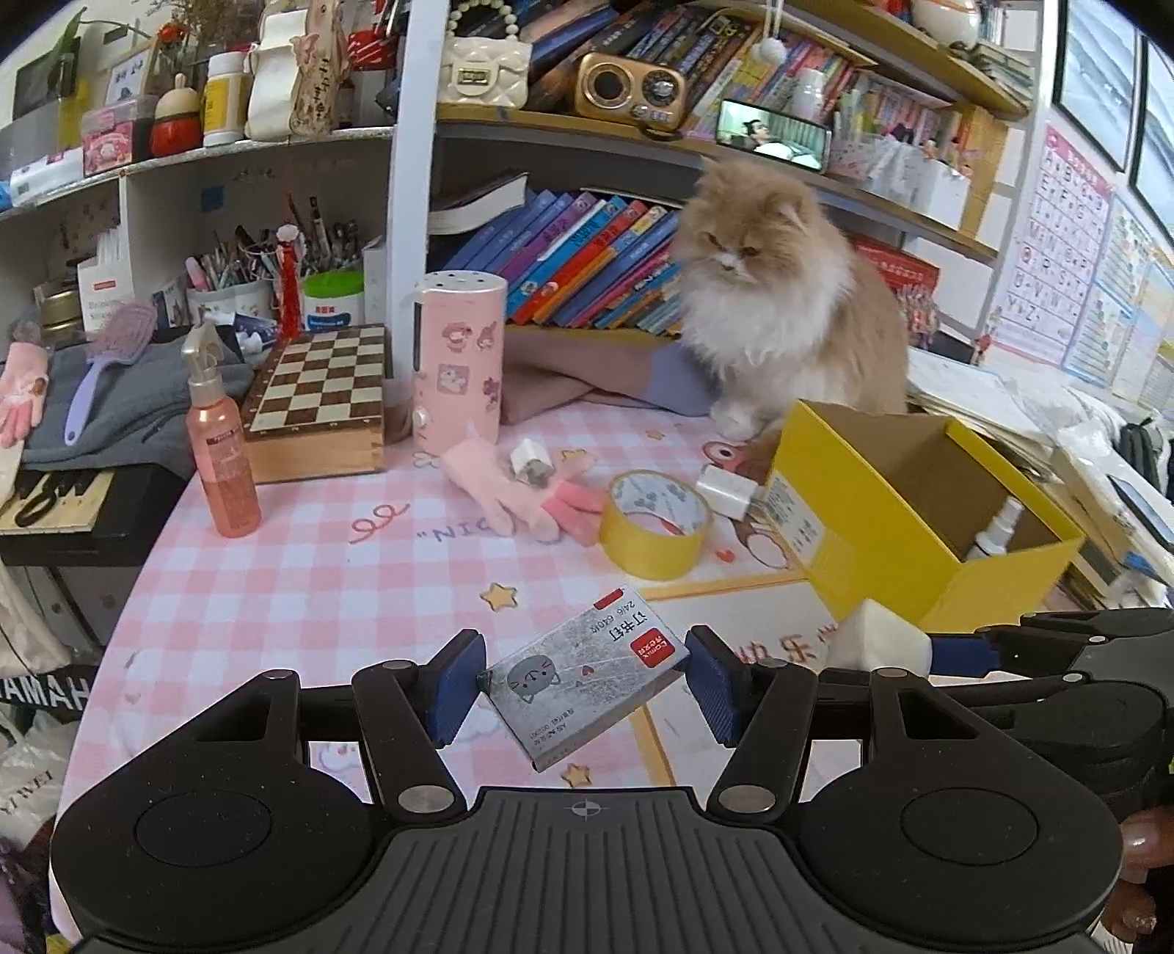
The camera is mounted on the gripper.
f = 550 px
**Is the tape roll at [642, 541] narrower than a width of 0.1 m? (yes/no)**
Yes

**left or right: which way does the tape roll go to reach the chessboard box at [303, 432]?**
Left

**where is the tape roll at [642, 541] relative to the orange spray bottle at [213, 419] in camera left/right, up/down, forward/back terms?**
0.307 m right, 0.088 m down and 0.079 m forward

